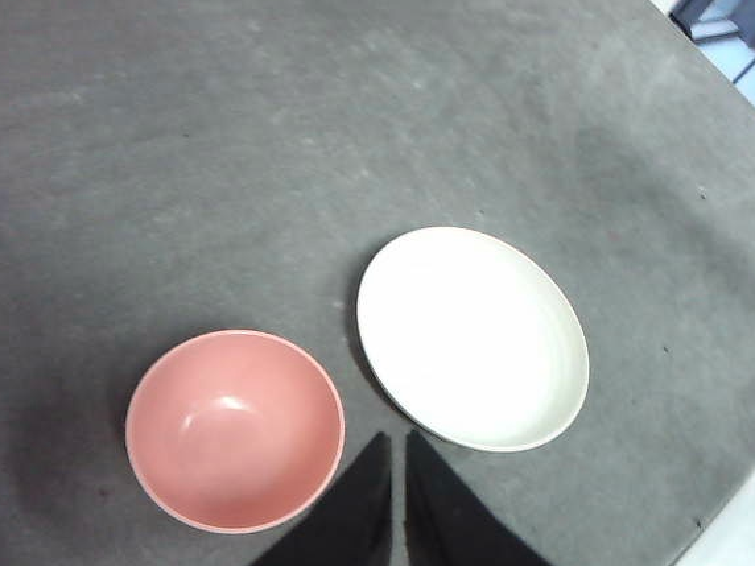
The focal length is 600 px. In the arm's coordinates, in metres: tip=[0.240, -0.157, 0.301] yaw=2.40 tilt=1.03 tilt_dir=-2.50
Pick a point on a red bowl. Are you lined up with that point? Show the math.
Red bowl: at (235, 422)
Where the gripper would land if lowered straight down: below the picture
Error right in the picture ~ -0.032 m
Error up in the picture ~ 0.127 m
Picture right, in the arm's axes = (cos(yaw), sin(yaw)) = (cos(2.40), sin(2.40)) = (-0.737, 0.675)
Picture up, in the arm's axes = (-sin(yaw), cos(yaw)) = (-0.675, -0.737)
Move = error right * picture right + error up * picture up = -0.032 * (-0.737, 0.675) + 0.127 * (-0.675, -0.737) = (-0.062, -0.115) m
Goal = tip + move = (0.240, -0.157) + (-0.062, -0.115) = (0.178, -0.272) m
Distance to move = sqrt((-0.062)**2 + (-0.115)**2) = 0.131 m
Lined up (within 0.02 m)? 0.131 >= 0.02, so no
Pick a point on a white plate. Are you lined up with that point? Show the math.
White plate: at (473, 338)
Where the gripper would land if lowered straight down: below the picture
Error right in the picture ~ 0.148 m
Error up in the picture ~ 0.229 m
Picture right, in the arm's axes = (cos(yaw), sin(yaw)) = (cos(2.40), sin(2.40)) = (-0.737, 0.675)
Picture up, in the arm's axes = (-sin(yaw), cos(yaw)) = (-0.675, -0.737)
Move = error right * picture right + error up * picture up = 0.148 * (-0.737, 0.675) + 0.229 * (-0.675, -0.737) = (-0.264, -0.069) m
Goal = tip + move = (0.240, -0.157) + (-0.264, -0.069) = (-0.024, -0.226) m
Distance to move = sqrt((-0.264)**2 + (-0.069)**2) = 0.273 m
Lined up (within 0.02 m)? 0.273 >= 0.02, so no
